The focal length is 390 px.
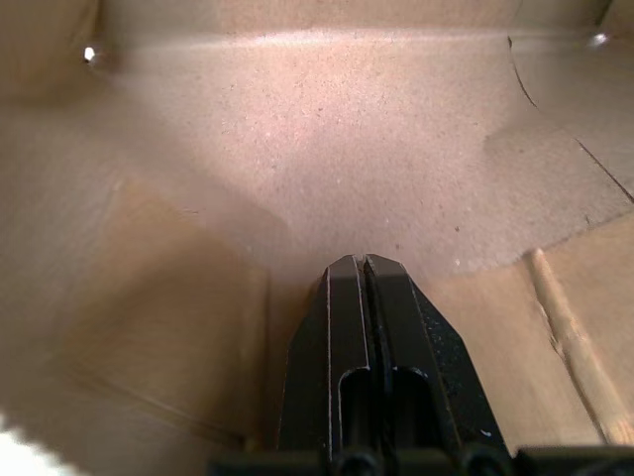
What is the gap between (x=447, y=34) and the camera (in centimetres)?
14.9

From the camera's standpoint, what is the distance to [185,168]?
110mm

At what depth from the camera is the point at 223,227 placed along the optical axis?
0.338ft

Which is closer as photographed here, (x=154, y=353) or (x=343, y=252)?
(x=154, y=353)

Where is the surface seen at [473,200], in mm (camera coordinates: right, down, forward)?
(49, -12, 118)

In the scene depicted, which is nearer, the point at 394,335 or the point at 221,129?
the point at 394,335

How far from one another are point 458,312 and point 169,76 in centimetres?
11.2

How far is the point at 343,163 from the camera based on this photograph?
0.120 meters

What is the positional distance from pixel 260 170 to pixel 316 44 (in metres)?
0.057

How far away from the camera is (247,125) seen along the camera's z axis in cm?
12.1

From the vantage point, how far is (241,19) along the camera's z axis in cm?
13.1

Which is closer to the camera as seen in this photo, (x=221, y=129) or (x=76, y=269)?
(x=76, y=269)

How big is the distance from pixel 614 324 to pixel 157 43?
0.154 m

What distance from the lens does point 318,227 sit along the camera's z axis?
11.0 centimetres

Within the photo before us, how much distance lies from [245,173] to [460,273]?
6.7 cm

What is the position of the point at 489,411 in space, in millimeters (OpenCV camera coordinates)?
(26, 25, 57)

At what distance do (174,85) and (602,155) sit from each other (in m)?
0.142

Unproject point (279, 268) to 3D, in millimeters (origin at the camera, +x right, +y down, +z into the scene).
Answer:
(-8, 8, 101)

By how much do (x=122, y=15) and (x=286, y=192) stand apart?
0.250 ft

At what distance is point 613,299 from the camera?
0.316ft

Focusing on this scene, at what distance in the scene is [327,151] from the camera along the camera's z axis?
12.1cm
